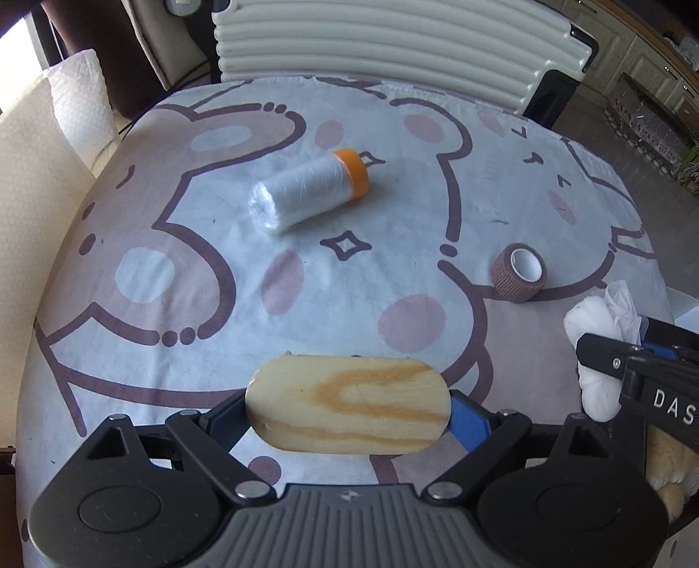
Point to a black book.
The camera can't see the black book from here.

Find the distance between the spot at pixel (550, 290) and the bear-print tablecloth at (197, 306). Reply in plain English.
Around 28.6 cm.

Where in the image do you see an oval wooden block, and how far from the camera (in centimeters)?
(347, 404), 13.0 cm

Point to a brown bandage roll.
(520, 273)

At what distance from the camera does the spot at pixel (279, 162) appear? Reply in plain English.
Its depth is about 27.0 cm.

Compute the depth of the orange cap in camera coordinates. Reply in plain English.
About 22.7 cm.

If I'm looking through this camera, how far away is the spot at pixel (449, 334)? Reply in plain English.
That's 22.1 cm.

